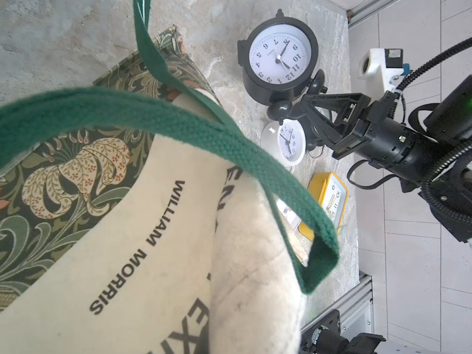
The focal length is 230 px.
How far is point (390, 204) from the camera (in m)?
0.635
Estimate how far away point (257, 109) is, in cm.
43.2
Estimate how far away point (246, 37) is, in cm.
40.9
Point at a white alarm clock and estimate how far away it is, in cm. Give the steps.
Position in the image: (282, 142)
Edge pixels: (267, 124), (303, 154)
Span in pixels = sqrt((303 - 267)^2 + (154 - 124)^2) = 47 px
Real span: about 9.3 cm
Depth = focal length * real span / span in pixels = 230 * 9.3 / 47 = 45.5 cm
